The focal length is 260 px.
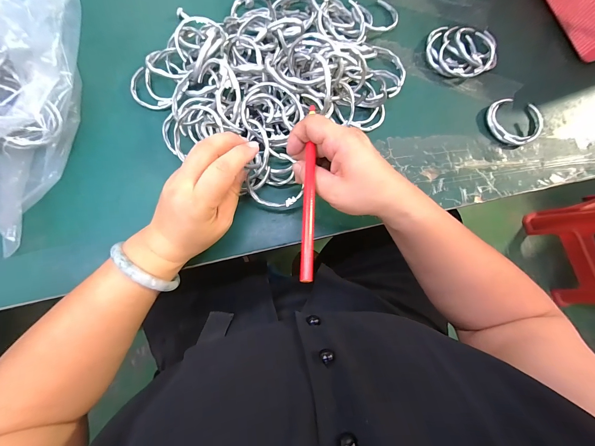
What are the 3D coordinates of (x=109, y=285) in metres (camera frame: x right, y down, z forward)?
(-0.163, 0.054, 0.224)

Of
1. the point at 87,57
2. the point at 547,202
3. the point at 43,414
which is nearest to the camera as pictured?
the point at 43,414

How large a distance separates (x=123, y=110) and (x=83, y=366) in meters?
0.284

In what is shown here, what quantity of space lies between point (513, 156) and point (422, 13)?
0.762 feet

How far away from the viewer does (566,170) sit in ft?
1.094

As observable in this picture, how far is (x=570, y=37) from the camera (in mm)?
348

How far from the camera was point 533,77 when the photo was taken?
0.341 metres

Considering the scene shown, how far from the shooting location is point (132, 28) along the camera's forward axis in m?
0.338

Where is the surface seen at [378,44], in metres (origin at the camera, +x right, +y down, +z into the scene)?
(0.110, -0.242, 0.350)

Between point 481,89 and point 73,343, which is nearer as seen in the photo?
point 73,343

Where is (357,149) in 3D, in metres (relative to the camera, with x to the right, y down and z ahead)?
(0.049, -0.059, 0.208)

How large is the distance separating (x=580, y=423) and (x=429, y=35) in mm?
418

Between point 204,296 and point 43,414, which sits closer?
point 43,414

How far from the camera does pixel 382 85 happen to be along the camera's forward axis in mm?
331

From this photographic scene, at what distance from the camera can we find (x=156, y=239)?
0.752 feet

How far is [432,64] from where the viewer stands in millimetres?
341

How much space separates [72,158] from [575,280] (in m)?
1.549

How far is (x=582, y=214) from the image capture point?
946 millimetres

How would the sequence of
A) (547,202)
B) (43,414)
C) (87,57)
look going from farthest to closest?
(547,202) > (87,57) > (43,414)

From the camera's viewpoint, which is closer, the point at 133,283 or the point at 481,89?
the point at 133,283

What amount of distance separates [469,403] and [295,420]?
0.109 m

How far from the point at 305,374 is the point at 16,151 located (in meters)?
0.385

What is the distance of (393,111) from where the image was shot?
0.333 meters
